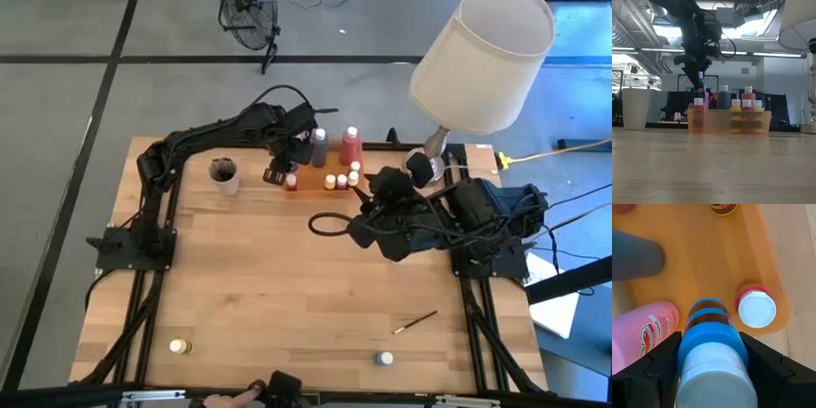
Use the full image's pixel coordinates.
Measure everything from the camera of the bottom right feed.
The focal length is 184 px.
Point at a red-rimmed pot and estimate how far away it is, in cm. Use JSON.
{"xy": [756, 309], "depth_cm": 13.5}
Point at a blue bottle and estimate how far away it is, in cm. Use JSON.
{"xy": [709, 340], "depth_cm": 8.1}
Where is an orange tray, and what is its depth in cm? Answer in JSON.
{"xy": [700, 255], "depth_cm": 23.5}
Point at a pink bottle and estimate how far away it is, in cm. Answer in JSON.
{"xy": [630, 337], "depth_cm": 14.5}
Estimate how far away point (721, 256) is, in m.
0.229
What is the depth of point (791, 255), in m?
0.209
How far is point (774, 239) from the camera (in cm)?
21.0
